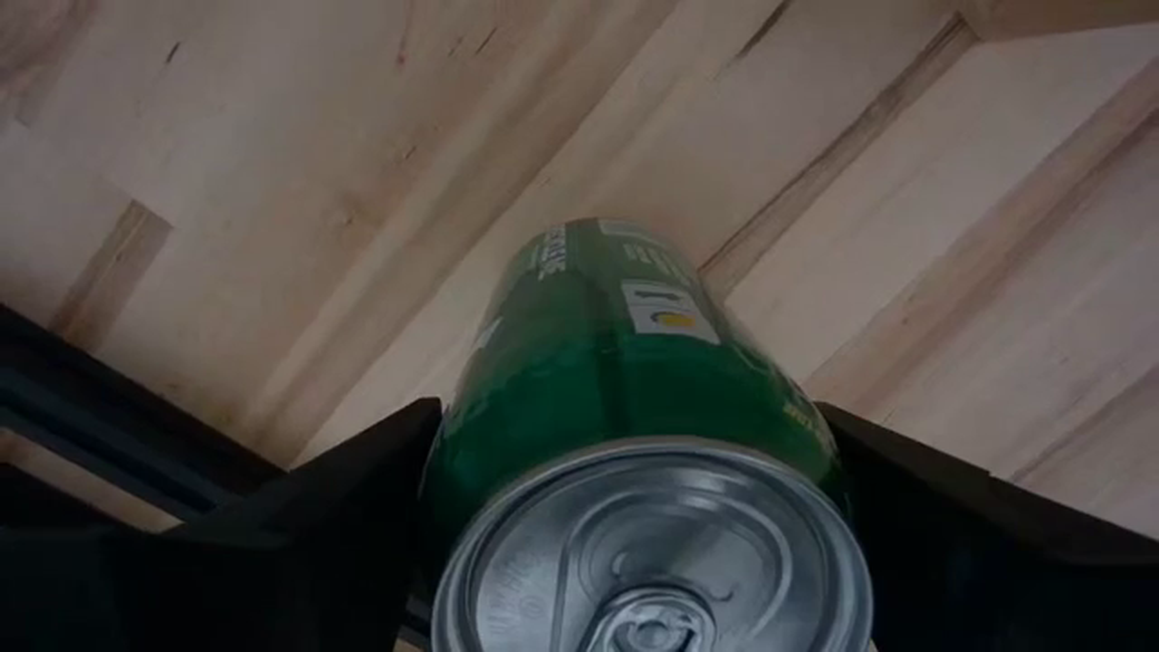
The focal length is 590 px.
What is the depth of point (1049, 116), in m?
0.172
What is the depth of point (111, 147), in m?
0.163
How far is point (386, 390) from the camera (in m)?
0.194
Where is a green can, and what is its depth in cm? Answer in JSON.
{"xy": [625, 395], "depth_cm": 7.8}
